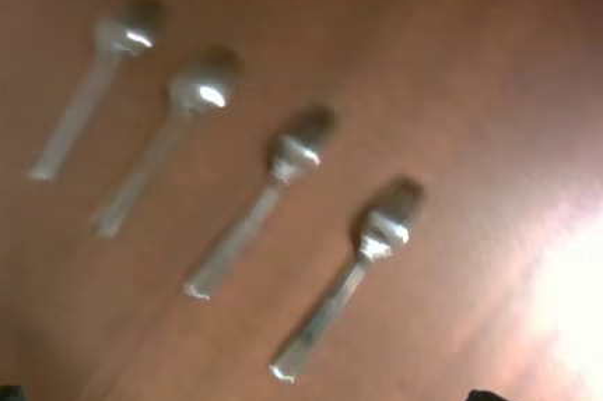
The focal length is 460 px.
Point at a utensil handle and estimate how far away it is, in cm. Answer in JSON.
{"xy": [287, 366], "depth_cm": 36.2}
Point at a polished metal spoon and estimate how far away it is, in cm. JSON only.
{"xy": [386, 224], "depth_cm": 35.6}
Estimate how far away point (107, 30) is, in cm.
40.7
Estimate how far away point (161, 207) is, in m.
0.388
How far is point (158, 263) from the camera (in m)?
0.385
